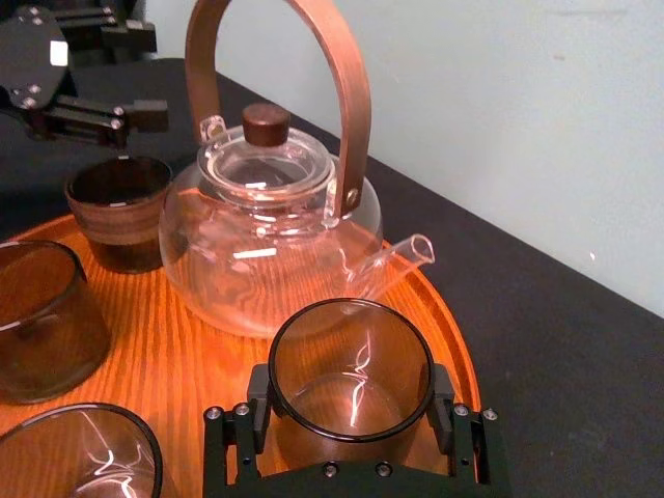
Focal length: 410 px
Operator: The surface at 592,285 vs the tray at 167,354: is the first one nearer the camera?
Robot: No.
